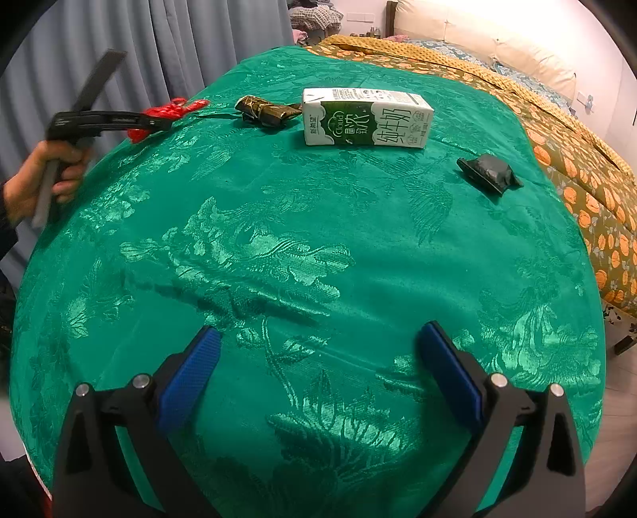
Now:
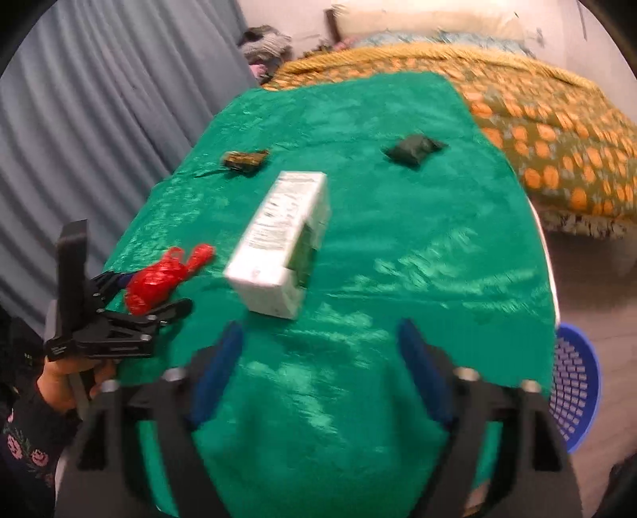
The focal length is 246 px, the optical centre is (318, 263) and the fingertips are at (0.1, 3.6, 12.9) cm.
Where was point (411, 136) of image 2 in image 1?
[490, 157]
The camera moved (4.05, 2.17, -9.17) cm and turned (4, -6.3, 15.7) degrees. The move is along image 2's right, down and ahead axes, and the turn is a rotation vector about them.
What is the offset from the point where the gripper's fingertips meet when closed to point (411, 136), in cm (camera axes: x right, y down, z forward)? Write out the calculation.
Match in image 1: (490, 157)
Lens distortion: too large to triangulate
Estimated depth ~ 26.2 cm
Right of the camera ~ 11.8 cm
Down from the camera ~ -15.9 cm
Offset = (right, down, depth) - fingertips = (11.8, -15.9, 26.2) - (0.1, 3.6, 12.9) = (11.7, -19.5, 13.3) cm
Between the fingers? no
